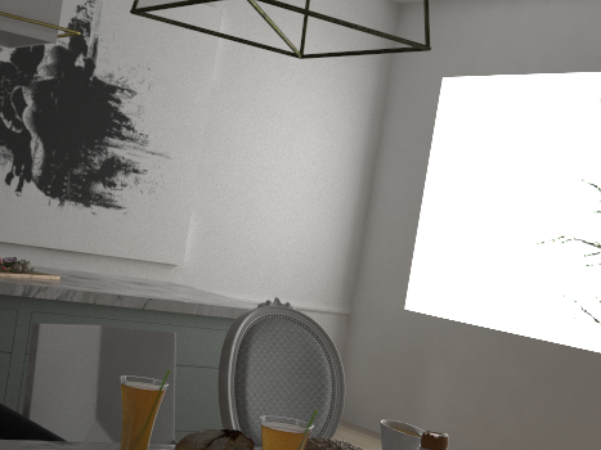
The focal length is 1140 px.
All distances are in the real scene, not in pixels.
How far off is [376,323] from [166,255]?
4.26 feet

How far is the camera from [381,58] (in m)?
6.50

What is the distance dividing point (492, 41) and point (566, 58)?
0.53 m

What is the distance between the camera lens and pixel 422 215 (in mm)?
6176

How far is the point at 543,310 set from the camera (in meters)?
5.91

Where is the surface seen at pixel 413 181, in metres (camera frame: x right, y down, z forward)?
(0.61, -0.23, 6.24)

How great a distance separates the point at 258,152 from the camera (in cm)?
608

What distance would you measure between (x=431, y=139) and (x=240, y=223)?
1.12 meters

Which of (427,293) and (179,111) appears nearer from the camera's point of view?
(179,111)

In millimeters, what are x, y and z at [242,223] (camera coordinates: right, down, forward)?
(-308, -9, 6058)

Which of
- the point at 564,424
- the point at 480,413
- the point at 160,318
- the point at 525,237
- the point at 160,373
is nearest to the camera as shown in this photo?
the point at 160,373

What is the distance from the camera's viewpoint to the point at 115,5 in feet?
18.0

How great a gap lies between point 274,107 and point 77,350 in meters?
3.92

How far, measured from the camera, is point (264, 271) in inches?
243

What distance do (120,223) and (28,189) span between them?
502 millimetres

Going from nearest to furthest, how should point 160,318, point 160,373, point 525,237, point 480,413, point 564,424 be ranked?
point 160,373
point 160,318
point 564,424
point 480,413
point 525,237

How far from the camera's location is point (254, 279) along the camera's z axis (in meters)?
6.13

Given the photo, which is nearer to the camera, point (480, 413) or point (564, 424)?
point (564, 424)

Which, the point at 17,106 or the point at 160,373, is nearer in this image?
the point at 160,373

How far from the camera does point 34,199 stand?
5.33 metres

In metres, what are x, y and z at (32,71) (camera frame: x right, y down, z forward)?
(-1.24, -0.71, 5.28)

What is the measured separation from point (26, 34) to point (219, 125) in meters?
2.33

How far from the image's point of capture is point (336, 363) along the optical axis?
2808mm
